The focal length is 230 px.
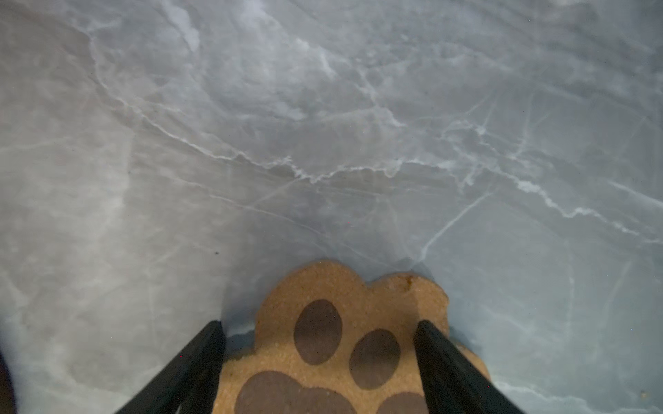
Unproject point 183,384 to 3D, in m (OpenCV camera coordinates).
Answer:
(-0.040, 0.050, 0.067)

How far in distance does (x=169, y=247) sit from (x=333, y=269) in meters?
0.070

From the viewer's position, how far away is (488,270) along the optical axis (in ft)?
0.353

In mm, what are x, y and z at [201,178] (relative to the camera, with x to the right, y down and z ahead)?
(-52, -9, 99)

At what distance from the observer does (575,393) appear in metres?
0.111

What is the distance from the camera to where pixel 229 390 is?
9.6 centimetres

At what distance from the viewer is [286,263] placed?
0.101 m

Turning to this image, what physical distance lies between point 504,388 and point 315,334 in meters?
0.093

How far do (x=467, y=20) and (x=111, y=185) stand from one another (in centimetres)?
17.3

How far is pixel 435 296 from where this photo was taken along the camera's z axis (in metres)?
0.103

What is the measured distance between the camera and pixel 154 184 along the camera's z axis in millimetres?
98

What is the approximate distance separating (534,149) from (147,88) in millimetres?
177

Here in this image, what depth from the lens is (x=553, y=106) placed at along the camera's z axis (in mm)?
111

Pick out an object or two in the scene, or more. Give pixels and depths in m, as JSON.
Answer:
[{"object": "paw-shaped coaster", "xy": [341, 283], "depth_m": 0.101}]

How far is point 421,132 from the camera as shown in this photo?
10.6 cm
